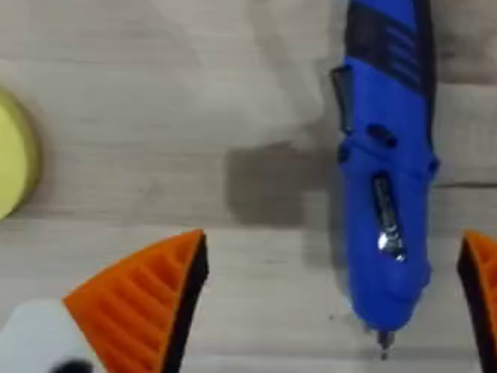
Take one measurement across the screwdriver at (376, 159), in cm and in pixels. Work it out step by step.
True size: about 5.4 cm
Edges: (339, 160), (436, 158)
Apparent size = sqrt((436 - 339)^2 + (160 - 158)^2) = 97 px
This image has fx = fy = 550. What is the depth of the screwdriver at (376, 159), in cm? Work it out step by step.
Depth = focal length * true size / apparent size = 550 * 5.4 / 97 = 30.6 cm
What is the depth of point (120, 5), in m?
0.308
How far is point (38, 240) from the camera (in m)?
0.339
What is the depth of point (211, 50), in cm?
31.6
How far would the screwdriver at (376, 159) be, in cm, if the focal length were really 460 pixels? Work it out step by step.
Depth = focal length * true size / apparent size = 460 * 5.4 / 97 = 25.6 cm
